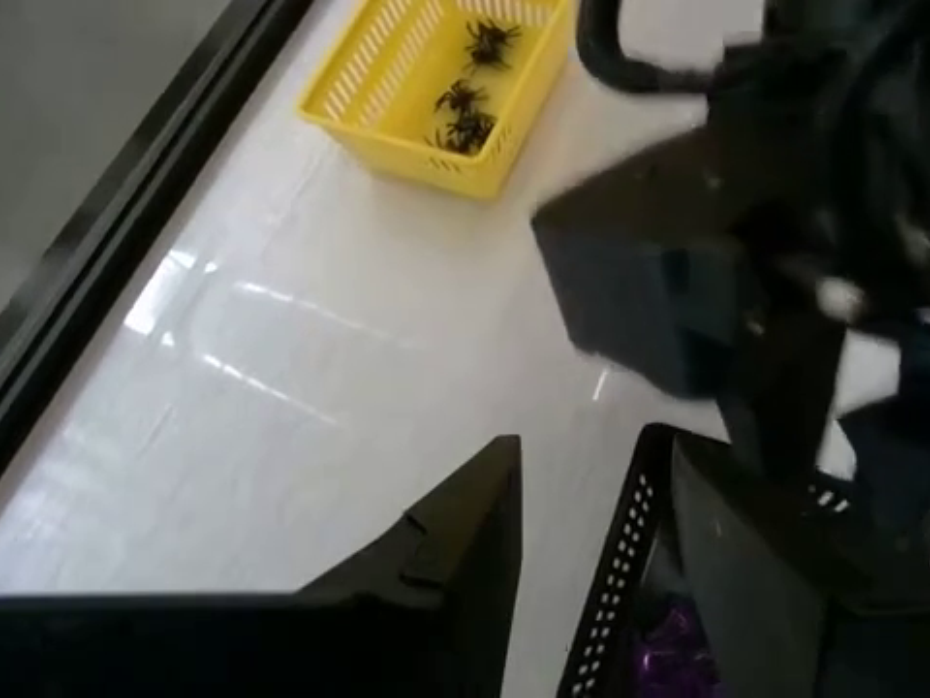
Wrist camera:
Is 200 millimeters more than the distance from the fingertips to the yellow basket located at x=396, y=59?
no
